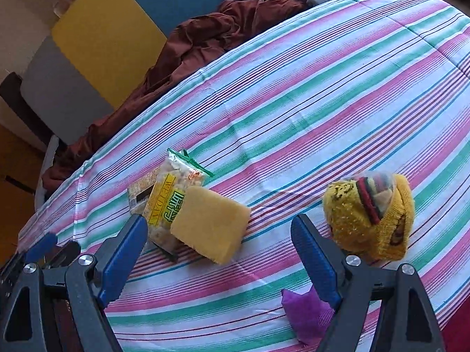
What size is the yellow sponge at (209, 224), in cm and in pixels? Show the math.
Real size ≈ 5.3 cm
Edges: (197, 252), (222, 196)
Size in pixels = √((222 − 197)² + (252 − 196)²) = 61 px
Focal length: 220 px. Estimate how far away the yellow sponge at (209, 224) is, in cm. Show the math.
Distance = focal length × real size ÷ size in pixels = 220 × 5.3 ÷ 61 = 19.1 cm
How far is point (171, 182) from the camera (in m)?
0.217
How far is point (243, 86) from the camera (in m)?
0.289
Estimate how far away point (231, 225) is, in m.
0.169
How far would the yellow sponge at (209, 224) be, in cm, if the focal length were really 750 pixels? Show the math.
Distance = focal length × real size ÷ size in pixels = 750 × 5.3 ÷ 61 = 65.2 cm
